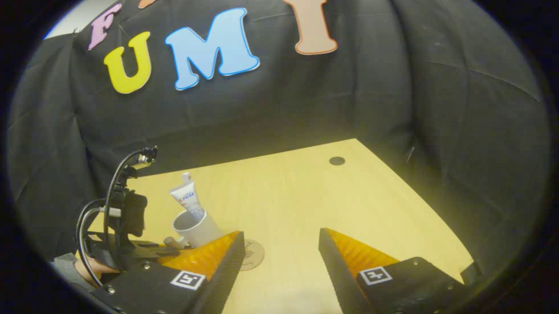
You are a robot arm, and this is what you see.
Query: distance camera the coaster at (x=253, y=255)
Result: ~31.1 cm
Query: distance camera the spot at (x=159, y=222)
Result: ~42.2 cm
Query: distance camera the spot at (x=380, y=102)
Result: ~58.6 cm
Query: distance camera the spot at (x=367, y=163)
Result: ~55.0 cm
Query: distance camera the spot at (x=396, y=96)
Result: ~55.7 cm
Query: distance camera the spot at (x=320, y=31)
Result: ~49.1 cm
